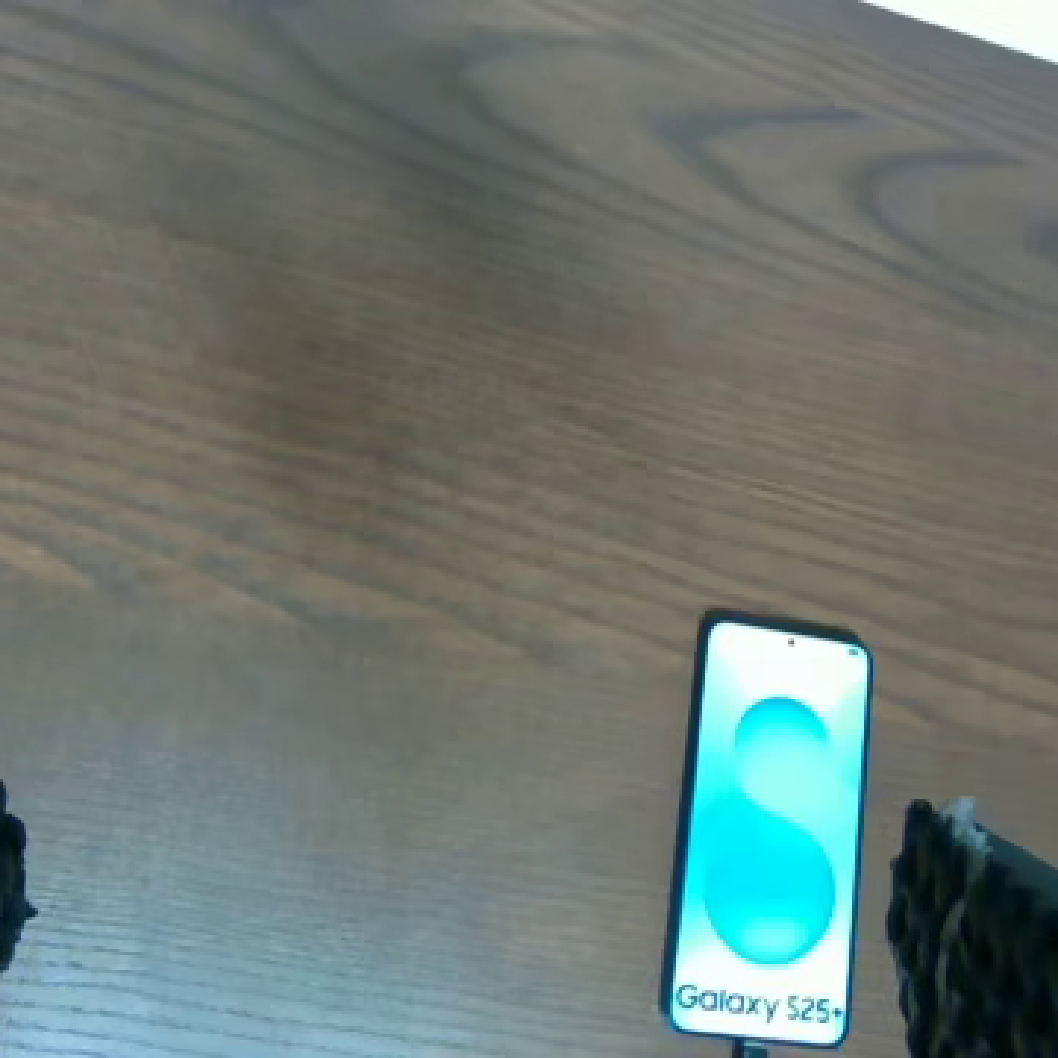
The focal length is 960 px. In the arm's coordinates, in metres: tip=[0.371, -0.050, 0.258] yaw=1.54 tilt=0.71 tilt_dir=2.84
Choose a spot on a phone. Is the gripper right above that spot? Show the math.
Phone: at (768, 856)
Going straight down, the gripper lands at: (296, 780)
Gap right in the image ≈ 0.184 m
Gap up in the image ≈ -0.029 m
Image right, in the arm's axes = (cos(yaw), sin(yaw)) = (cos(1.54), sin(1.54)) = (0.031, 1.000)
Image up, in the arm's axes = (-sin(yaw), cos(yaw)) = (-1.000, 0.031)
Move = gap right * image right + gap up * image up = 0.184 * (0.031, 1.000) + (-0.029) * (-1.000, 0.031) = (0.035, 0.183) m
New position = tip + move = (0.371, -0.050) + (0.035, 0.183) = (0.406, 0.133) m
Length of the move = sqrt(0.035^2 + 0.183^2) = 0.186 m
Lined up (within 0.02 m)? 0.186 >= 0.02, so no
